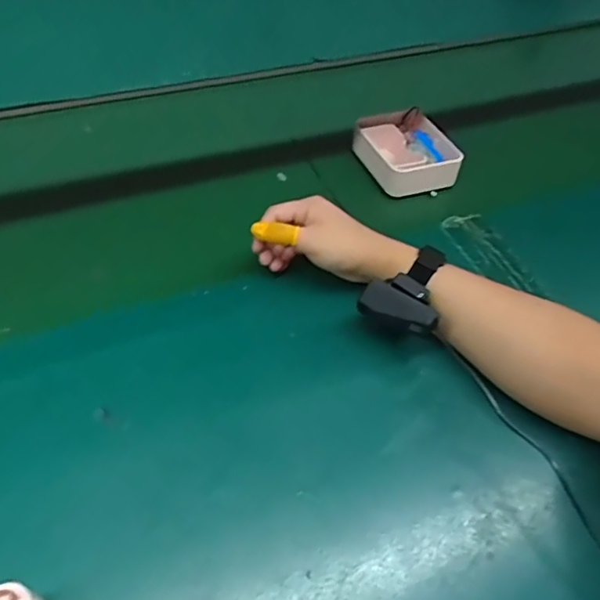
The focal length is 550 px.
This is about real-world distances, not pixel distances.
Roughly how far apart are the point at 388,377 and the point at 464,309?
9.3cm

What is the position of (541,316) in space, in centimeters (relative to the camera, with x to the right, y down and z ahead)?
(20.1, 1.3, 46.1)

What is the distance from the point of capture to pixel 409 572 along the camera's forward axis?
40.9 centimetres

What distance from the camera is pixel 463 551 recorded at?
41.7 cm

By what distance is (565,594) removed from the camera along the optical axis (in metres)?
0.402

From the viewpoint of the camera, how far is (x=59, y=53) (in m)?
0.854

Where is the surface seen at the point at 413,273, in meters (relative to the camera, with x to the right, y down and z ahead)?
(0.103, -0.024, 0.502)

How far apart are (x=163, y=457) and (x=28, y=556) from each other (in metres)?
0.118

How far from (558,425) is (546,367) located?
0.056 metres

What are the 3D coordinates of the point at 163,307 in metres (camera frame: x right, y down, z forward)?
(-0.135, 0.007, 0.546)

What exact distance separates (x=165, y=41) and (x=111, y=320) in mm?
578

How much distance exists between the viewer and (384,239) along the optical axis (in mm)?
526

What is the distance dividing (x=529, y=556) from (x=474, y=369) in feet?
0.486

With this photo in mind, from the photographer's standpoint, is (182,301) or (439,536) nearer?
(439,536)

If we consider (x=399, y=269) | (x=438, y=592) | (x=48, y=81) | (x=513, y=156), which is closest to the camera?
(x=438, y=592)

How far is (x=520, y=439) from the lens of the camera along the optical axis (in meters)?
0.441

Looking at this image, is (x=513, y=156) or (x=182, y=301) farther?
(x=513, y=156)

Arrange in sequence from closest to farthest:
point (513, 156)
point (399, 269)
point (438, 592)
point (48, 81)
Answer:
point (438, 592) → point (399, 269) → point (48, 81) → point (513, 156)

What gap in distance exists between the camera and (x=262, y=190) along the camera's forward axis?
0.715 metres

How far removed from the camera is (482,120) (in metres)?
0.848

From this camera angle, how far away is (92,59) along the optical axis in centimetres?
87.2

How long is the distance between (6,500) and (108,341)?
15.4cm
